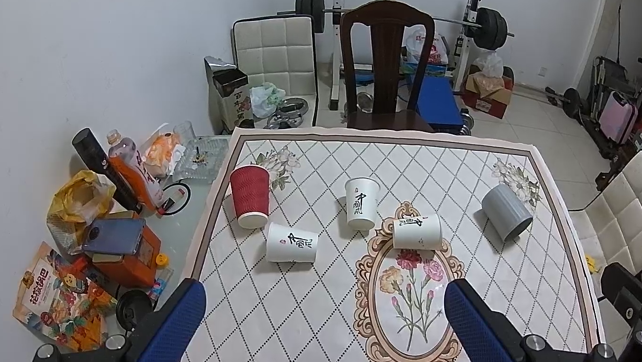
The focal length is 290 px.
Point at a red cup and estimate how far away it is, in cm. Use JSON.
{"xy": [248, 180], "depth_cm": 55.5}
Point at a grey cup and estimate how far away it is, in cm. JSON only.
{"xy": [503, 208], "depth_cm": 49.7}
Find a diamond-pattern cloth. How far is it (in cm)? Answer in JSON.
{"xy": [277, 332], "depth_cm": 44.0}
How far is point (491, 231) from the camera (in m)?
0.539
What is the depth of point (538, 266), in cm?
47.6
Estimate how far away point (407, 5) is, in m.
0.973
